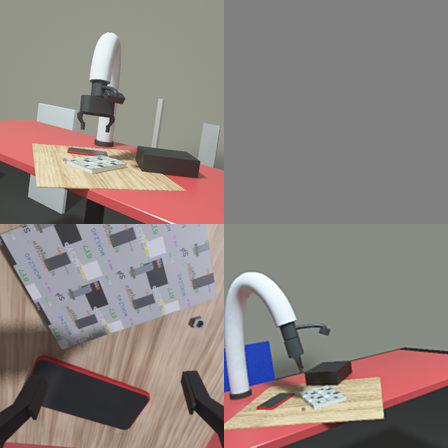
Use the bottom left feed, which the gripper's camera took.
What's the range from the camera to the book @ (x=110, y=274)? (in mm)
201

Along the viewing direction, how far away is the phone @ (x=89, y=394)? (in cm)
27.7

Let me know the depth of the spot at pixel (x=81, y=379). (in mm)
266

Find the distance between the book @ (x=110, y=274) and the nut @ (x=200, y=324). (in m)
0.118

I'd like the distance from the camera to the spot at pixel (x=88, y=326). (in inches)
8.9

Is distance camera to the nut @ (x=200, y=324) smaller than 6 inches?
No.

